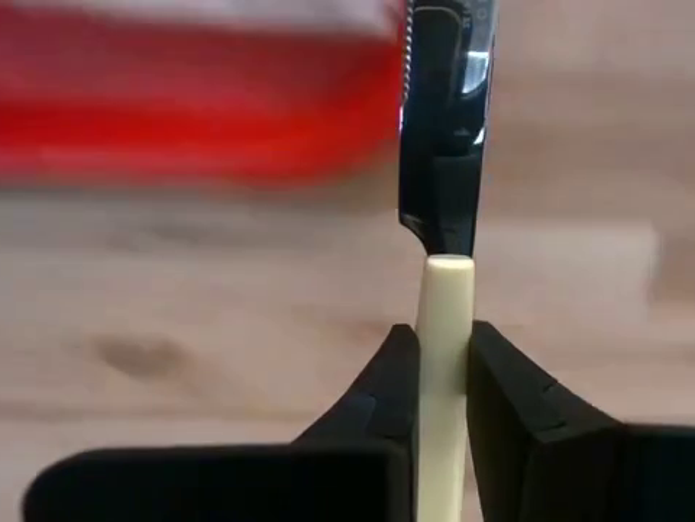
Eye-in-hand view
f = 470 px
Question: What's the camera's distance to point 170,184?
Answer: 174 millimeters.

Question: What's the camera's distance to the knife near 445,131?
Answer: 82 millimeters.

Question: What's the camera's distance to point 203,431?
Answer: 211 millimeters.

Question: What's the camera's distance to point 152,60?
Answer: 158 millimeters.

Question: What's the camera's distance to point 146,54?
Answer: 158 millimeters.

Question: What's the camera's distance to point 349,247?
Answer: 177 millimeters.

